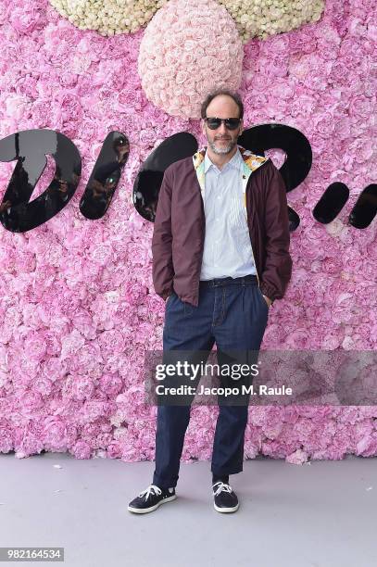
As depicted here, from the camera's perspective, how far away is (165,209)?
2.48 meters

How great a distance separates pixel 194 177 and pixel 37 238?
0.95 meters

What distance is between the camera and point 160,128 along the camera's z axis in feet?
9.45

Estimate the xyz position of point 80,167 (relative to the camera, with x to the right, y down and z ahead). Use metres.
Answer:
(-0.52, -0.56, 2.90)

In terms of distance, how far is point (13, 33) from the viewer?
290cm

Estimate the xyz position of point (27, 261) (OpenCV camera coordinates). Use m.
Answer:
(-0.80, -0.11, 2.97)

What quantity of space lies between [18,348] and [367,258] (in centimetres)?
179

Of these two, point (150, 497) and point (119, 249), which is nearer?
point (150, 497)

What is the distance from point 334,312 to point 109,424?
1256 millimetres

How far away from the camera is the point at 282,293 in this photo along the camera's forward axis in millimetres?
2414

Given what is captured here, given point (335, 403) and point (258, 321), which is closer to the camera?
point (258, 321)

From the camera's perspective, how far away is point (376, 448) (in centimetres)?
304

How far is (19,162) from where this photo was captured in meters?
2.90

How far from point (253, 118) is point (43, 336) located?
1472mm

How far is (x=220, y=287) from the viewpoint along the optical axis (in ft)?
7.82

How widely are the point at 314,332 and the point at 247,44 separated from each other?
1416mm

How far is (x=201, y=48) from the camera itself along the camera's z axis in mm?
2646

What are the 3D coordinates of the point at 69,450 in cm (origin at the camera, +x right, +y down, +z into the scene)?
(-60, 85, 306)

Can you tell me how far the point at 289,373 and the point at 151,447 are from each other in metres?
0.79

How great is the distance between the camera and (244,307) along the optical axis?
2377mm
